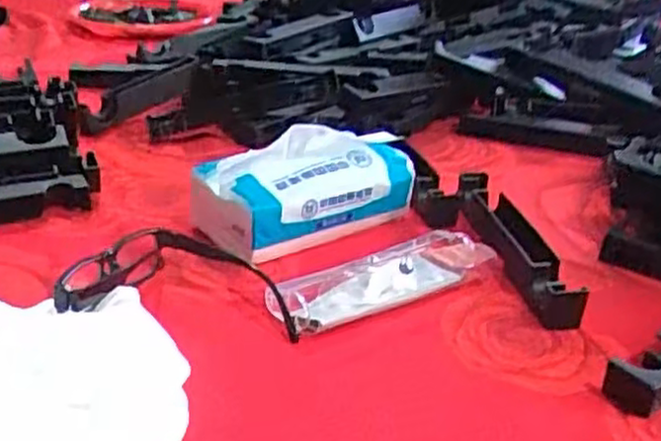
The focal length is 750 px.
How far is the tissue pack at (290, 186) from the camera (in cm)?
59.0
